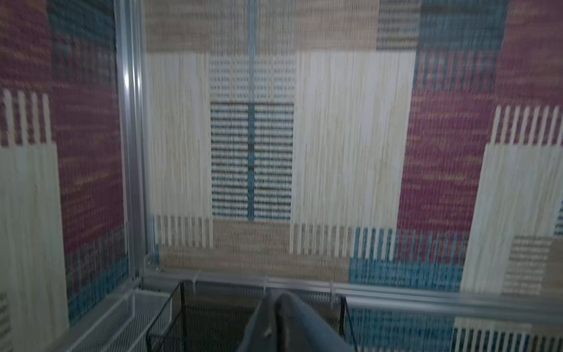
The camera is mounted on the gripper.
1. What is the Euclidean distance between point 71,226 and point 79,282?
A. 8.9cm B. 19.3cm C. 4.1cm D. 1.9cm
A. 8.9cm
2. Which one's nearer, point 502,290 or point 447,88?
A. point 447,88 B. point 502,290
A. point 447,88
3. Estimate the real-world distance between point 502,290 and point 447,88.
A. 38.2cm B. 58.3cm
A. 38.2cm
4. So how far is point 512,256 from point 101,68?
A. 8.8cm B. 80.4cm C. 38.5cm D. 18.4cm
B. 80.4cm
